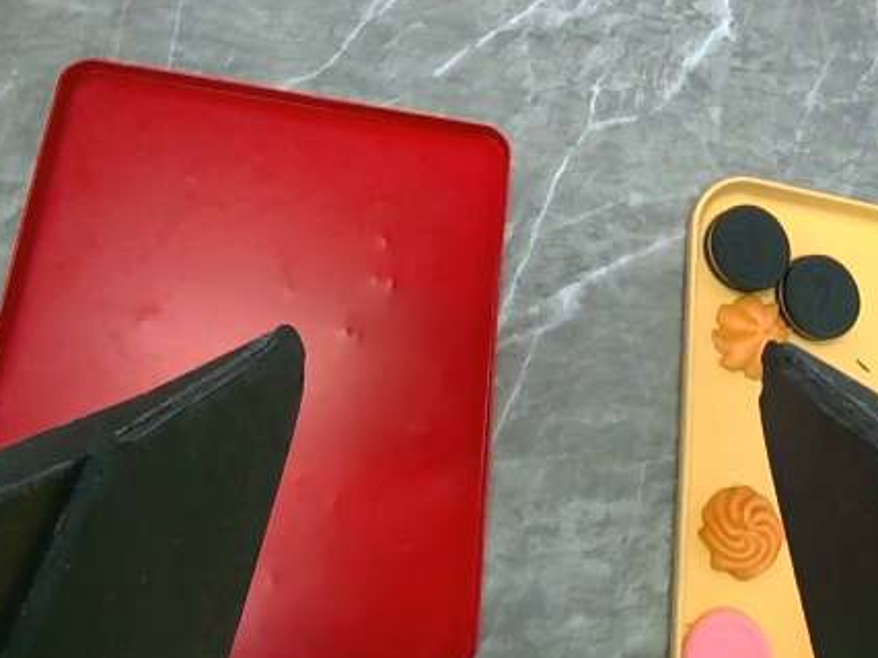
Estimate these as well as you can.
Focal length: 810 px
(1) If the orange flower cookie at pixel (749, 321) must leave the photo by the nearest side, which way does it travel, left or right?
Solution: right
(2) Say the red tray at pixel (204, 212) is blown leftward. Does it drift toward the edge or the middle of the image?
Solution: the edge
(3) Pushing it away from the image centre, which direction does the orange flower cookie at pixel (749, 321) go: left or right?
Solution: right
